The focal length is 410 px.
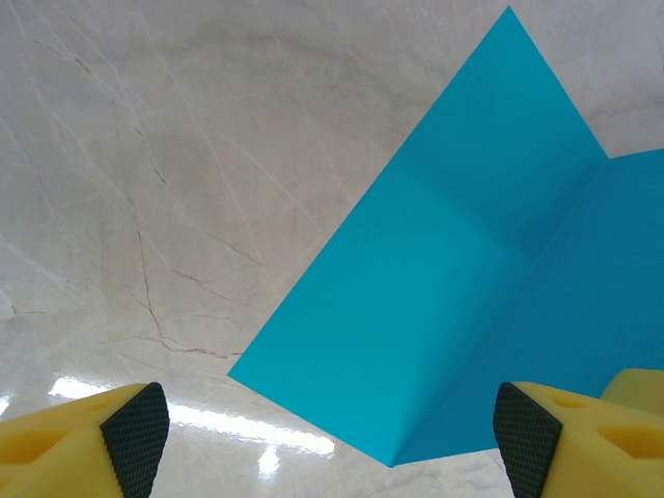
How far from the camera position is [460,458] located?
21.4cm

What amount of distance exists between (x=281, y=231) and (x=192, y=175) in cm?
3.8

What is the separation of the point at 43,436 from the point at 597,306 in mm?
187

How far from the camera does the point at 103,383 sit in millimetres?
142

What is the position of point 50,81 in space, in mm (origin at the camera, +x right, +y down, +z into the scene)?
(-83, -51, 122)

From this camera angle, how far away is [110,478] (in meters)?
0.071

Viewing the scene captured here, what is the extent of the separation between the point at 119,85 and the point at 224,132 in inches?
1.38

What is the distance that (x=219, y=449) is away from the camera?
163 millimetres

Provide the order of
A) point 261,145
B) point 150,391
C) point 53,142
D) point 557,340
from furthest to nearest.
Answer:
point 557,340 → point 261,145 → point 53,142 → point 150,391

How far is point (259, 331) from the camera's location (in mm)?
160

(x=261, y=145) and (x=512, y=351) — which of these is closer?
(x=261, y=145)

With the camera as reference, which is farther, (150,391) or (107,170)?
(107,170)

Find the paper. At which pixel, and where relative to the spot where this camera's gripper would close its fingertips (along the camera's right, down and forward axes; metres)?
(446,260), offset (0.055, -0.030, 0.095)

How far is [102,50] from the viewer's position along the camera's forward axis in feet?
0.410

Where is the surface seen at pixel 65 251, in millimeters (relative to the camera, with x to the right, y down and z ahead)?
(-84, 0, 131)

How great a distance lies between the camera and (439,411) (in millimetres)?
197

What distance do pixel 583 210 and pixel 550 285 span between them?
0.047 metres

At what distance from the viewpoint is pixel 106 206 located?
133 mm
